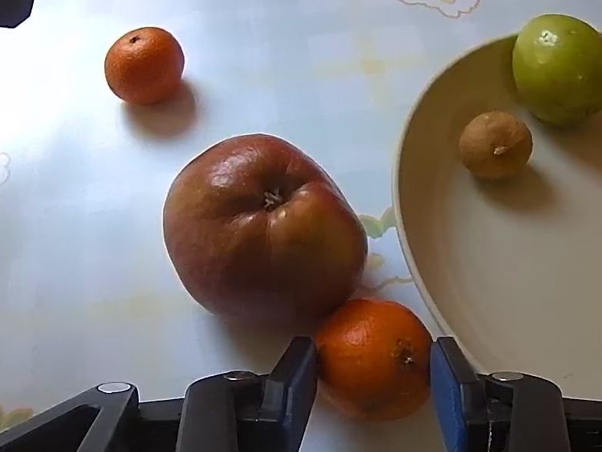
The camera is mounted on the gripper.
Q1. If you average the pixel positions of the red apple @ (266, 239) and the green apple @ (564, 66), is the result to the right or left of the red apple @ (266, 239)?
a. left
b. right
A1. b

Q2. If you stood facing the lens, would the red apple @ (266, 239) be on your right compared to the green apple @ (564, 66)?
a. no
b. yes
A2. b

